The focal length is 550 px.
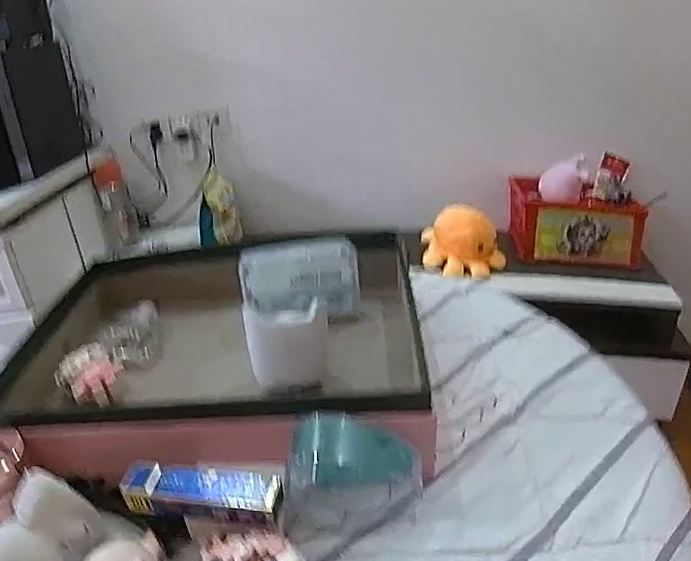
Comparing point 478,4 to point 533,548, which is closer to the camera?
point 533,548

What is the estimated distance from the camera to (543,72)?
51.97 inches

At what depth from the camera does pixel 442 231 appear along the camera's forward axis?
1245mm

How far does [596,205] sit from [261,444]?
1197mm

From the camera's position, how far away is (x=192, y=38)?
136.3cm

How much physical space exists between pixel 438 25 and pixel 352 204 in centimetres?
55.5

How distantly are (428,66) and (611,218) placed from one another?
58.1 centimetres

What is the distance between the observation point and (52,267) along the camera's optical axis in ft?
3.979

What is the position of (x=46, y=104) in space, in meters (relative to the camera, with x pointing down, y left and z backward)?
(-0.512, 0.744, -1.251)

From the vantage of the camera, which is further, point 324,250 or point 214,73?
point 214,73

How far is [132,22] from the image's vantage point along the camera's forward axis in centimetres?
134.5

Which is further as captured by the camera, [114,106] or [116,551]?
[114,106]

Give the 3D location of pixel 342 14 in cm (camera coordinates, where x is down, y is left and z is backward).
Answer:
(-69.8, -1.2, -131.5)

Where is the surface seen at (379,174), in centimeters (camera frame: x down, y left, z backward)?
(-29.2, -9.3, -148.1)

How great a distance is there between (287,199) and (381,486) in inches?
51.49

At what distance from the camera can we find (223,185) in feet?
4.804

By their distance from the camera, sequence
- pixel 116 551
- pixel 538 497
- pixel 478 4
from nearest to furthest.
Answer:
pixel 116 551
pixel 538 497
pixel 478 4

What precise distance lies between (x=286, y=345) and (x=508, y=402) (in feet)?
0.480

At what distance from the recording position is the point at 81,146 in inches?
55.62

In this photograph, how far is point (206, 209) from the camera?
1.355 meters

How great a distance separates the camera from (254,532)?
23.3cm

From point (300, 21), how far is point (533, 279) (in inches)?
33.69

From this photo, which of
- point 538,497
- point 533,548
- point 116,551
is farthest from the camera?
point 538,497
